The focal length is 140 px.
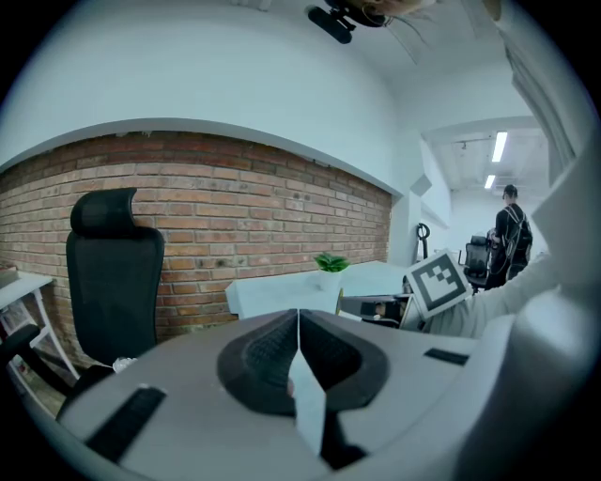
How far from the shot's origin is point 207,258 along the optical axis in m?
0.561

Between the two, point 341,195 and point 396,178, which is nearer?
point 341,195

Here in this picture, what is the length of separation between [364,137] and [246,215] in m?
0.962

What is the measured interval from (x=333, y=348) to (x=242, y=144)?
795 millimetres

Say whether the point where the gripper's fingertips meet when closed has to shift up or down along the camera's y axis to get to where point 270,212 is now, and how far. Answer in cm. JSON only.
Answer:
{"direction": "up", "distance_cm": 19.1}

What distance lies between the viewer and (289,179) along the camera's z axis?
0.732 metres

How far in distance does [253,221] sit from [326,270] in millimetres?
407

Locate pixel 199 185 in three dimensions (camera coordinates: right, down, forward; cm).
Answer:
(-44.0, -23.6, 51.5)

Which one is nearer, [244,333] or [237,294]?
[244,333]

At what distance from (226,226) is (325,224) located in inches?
22.50

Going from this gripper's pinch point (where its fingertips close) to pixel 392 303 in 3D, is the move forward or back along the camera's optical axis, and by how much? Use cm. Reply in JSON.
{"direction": "forward", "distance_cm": 4.6}

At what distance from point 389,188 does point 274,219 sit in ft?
3.500

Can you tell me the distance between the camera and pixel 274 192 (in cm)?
69.8

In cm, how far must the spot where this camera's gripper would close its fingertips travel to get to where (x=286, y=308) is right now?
38.7

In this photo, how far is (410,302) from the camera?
137mm

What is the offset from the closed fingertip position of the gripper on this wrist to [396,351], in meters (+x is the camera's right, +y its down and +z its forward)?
(0.035, -0.003, -0.063)

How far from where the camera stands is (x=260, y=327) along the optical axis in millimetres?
77

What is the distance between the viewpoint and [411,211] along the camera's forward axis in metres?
1.226

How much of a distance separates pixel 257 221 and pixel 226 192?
198mm

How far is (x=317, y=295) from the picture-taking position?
21.93 inches

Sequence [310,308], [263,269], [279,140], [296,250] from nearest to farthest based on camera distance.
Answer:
[310,308], [279,140], [263,269], [296,250]

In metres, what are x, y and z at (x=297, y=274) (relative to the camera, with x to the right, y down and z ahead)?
(-0.023, 0.199, 0.792)

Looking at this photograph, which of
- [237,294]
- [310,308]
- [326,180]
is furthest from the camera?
[326,180]

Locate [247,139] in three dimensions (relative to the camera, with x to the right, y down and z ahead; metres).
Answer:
(-0.245, -0.460, 0.545)

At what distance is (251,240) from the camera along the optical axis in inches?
25.99

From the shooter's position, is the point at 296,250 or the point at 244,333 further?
the point at 296,250

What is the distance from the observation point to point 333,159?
28.68 inches
